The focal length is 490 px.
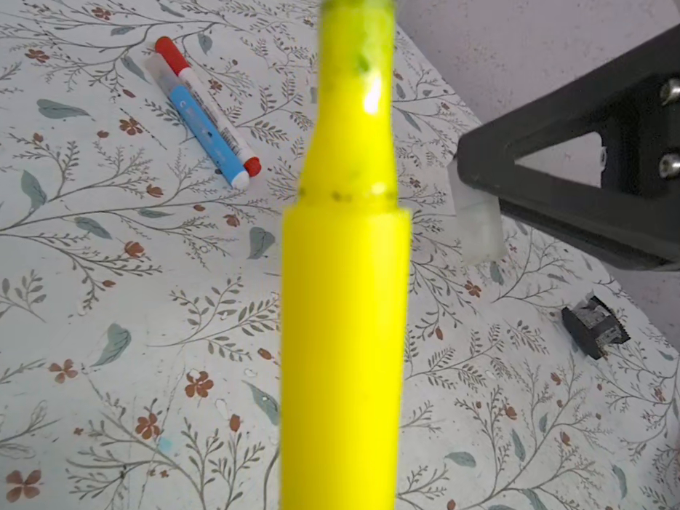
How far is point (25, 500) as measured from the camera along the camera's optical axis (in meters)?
0.202

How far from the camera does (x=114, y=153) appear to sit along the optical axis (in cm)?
35.0

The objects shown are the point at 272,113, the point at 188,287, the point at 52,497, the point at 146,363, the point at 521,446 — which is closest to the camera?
the point at 52,497

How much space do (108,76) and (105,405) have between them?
0.261 m

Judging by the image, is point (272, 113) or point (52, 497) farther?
point (272, 113)

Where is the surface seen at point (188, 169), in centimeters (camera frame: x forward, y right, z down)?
(37.6, -11.4, -5.8)

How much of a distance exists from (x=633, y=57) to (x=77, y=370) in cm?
26.7

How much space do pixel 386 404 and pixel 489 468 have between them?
0.321 metres

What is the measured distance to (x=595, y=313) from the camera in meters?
0.493

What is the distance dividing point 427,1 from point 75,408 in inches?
29.83

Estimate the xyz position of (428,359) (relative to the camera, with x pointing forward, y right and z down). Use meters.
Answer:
(0.373, 0.067, 0.077)

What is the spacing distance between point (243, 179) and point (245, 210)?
23 millimetres

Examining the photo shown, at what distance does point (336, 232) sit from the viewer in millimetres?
53

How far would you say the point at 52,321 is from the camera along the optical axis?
10.12 inches

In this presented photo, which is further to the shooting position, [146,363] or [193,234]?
[193,234]

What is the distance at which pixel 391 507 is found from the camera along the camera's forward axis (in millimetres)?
60

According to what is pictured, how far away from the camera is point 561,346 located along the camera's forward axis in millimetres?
470

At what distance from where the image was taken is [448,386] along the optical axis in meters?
0.365

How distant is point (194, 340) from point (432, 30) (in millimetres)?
671

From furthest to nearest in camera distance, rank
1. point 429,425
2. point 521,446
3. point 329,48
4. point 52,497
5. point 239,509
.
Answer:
point 521,446 → point 429,425 → point 239,509 → point 52,497 → point 329,48

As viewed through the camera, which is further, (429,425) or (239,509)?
(429,425)

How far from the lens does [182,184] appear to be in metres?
0.363

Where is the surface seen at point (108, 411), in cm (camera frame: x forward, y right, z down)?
(24.2, -11.8, 7.5)
